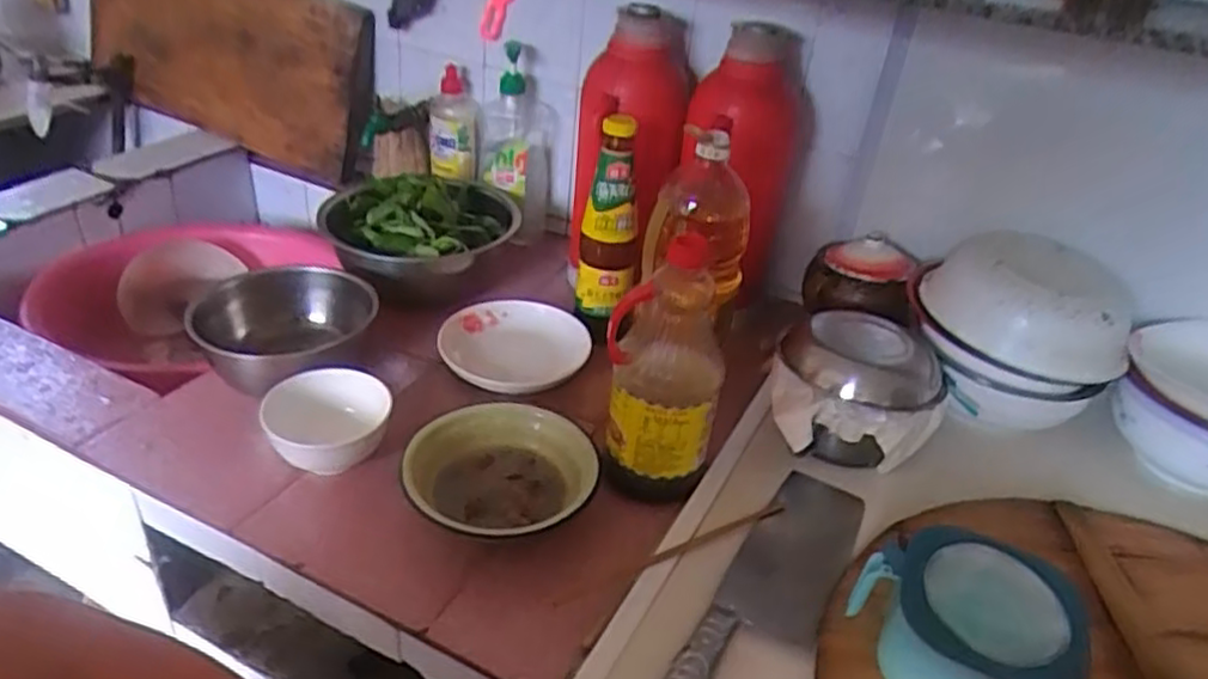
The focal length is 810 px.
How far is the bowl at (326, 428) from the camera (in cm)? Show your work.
Edge pixels: (258, 418), (390, 418)
True size ≈ 12.5 cm
Size in pixels = 390 - 258 = 132 px
Depth = focal length × true size / size in pixels = 810 × 12.5 / 132 = 76.7 cm
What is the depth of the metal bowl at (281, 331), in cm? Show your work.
Edge pixels: (202, 353), (375, 290)
True size ≈ 19.9 cm
Size in pixels = √((375 - 202)² + (353 - 290)²) = 184 px
Depth = focal length × true size / size in pixels = 810 × 19.9 / 184 = 87.6 cm
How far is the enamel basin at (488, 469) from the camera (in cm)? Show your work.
Edge pixels: (400, 469), (600, 469)
True size ≈ 18.4 cm
Size in pixels = 600 - 400 = 200 px
Depth = focal length × true size / size in pixels = 810 × 18.4 / 200 = 74.5 cm
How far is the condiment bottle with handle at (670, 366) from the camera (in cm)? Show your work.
Edge pixels: (675, 236), (665, 501)
True size ≈ 24.2 cm
Size in pixels = √((675 - 665)² + (501 - 236)²) = 265 px
Depth = focal length × true size / size in pixels = 810 × 24.2 / 265 = 74.0 cm
